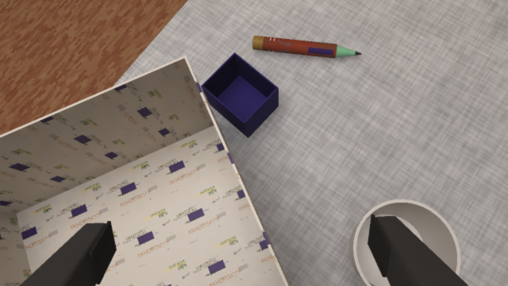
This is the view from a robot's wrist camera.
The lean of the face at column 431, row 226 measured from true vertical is 6 degrees.
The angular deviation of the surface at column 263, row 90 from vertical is 1 degree.
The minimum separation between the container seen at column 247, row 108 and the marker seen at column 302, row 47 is 3.5 cm.
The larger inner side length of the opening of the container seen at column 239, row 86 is 6.2 cm.
